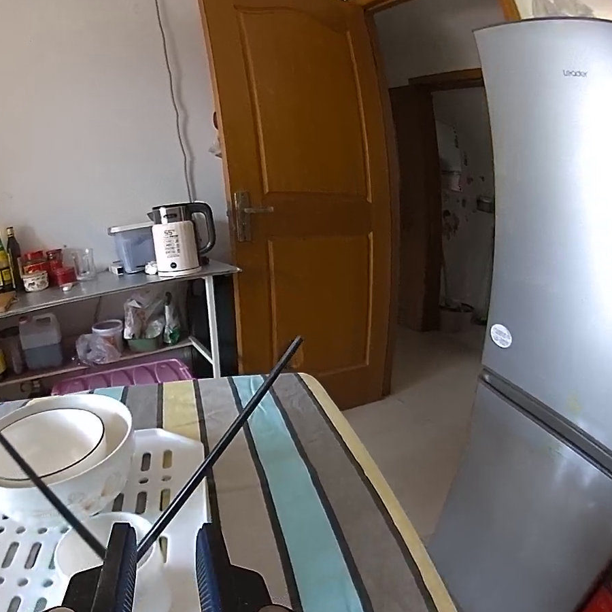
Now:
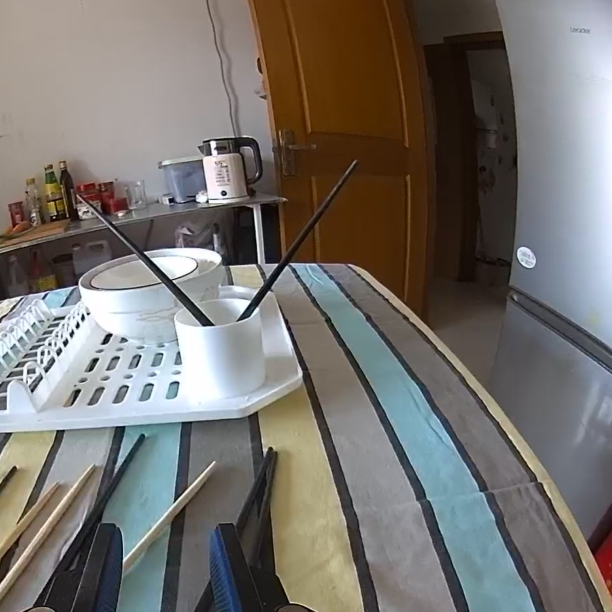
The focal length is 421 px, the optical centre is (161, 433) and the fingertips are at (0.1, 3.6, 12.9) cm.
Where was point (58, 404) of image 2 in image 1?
out of view
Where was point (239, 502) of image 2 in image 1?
out of view
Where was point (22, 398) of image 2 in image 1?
out of view
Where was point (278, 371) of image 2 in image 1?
[184, 603]
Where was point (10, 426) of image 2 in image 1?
out of view
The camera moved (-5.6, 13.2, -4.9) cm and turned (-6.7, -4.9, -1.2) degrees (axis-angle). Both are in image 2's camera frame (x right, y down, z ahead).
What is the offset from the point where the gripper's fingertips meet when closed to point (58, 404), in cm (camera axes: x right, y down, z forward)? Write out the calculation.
In image 1: out of view, so can't triangulate
Depth ≈ 35.7 cm
Right of the camera ≈ -9.0 cm
Down from the camera ≈ -2.5 cm
From the fingertips = (right, down, depth) − fingertips = (-9.0, -2.5, 35.7) − (0.1, 3.6, 12.9) = (-9.1, -6.1, 22.8) cm
Would the fingertips close on that exact spot? no
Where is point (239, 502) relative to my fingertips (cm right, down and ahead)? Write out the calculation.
In image 1: out of view, so can't triangulate
Depth ≈ 24.3 cm
Right of the camera ≈ 4.6 cm
Down from the camera ≈ 4.1 cm
From the fingertips = (right, down, depth) − fingertips = (4.6, 4.1, 24.3) − (0.1, 3.6, 12.9) = (4.5, 0.5, 11.4) cm
Would the fingertips close on that exact spot? no
